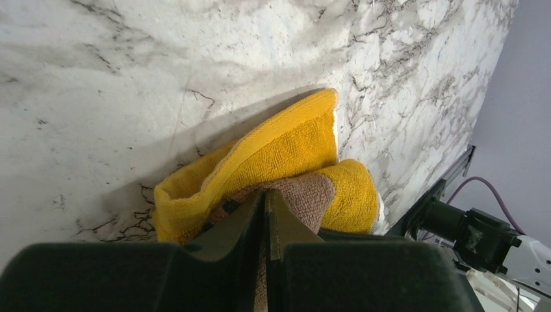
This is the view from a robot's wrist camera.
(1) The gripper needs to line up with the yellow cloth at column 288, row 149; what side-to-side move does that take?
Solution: right: 13 millimetres
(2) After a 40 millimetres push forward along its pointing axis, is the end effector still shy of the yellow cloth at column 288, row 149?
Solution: no
